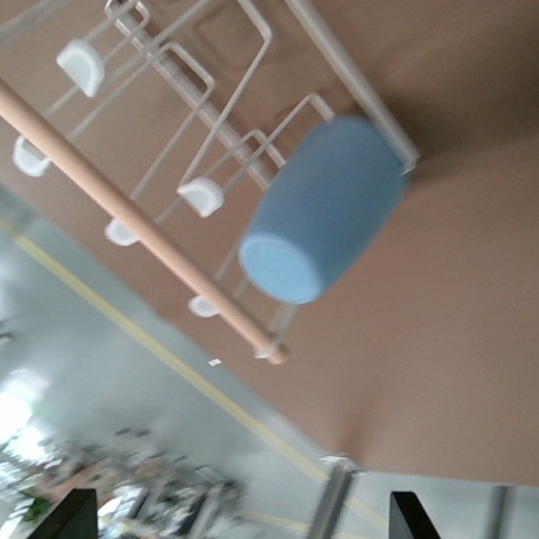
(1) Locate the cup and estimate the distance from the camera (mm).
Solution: (322, 211), 279mm
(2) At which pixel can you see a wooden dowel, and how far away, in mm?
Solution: (95, 192), 267mm
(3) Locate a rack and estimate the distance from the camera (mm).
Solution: (185, 79), 394mm
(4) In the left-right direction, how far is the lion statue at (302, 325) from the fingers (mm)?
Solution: can't see any lion statue
